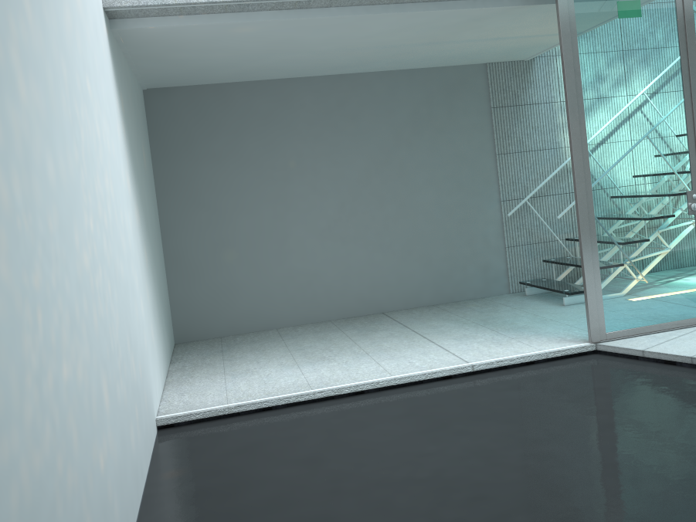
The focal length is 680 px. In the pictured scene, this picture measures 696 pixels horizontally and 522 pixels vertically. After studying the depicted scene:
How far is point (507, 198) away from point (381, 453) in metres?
3.56

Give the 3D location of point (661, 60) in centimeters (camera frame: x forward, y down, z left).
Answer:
(393, -117, -184)

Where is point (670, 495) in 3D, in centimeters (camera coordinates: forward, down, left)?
(221, 75, -103)

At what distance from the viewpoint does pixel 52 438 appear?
4.86 ft

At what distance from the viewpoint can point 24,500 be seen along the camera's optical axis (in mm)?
1248

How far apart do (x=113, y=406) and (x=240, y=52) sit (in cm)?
277

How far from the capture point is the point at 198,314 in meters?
5.46

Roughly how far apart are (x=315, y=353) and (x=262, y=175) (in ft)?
5.46

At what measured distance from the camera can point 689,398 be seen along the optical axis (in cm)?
306

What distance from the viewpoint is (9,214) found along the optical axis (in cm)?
135

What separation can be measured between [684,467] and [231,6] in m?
2.91

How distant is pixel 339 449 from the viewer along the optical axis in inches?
116

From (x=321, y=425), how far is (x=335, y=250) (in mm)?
2515

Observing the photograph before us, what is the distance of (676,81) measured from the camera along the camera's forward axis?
3.96 m

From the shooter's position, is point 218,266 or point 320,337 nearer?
point 320,337

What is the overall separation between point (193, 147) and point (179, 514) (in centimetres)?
343

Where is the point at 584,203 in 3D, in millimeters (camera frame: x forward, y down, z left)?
(3884, -329, -1350)

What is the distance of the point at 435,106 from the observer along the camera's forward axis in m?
5.73

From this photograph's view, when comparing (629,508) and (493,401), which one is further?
(493,401)

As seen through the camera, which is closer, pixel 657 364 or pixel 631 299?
pixel 657 364

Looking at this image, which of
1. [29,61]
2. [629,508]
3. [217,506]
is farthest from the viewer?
[217,506]

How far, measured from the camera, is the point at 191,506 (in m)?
2.55

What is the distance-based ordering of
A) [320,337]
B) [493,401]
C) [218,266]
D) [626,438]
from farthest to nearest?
1. [218,266]
2. [320,337]
3. [493,401]
4. [626,438]
